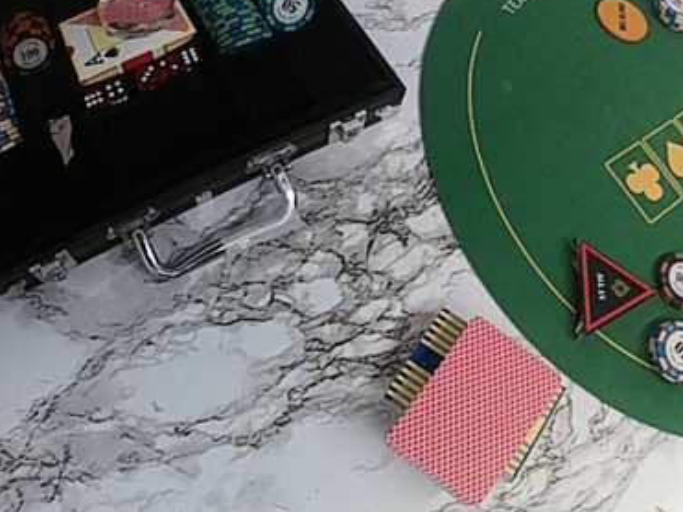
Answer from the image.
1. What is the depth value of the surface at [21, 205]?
36.8 cm.
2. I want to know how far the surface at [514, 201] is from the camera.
40.9 cm.
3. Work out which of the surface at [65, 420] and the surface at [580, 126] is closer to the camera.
The surface at [65, 420].
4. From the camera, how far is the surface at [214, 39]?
41.0 cm.
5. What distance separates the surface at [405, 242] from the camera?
39.6 cm.
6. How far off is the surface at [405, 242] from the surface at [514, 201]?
8.2 cm.
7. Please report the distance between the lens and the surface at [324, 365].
36.6 cm.
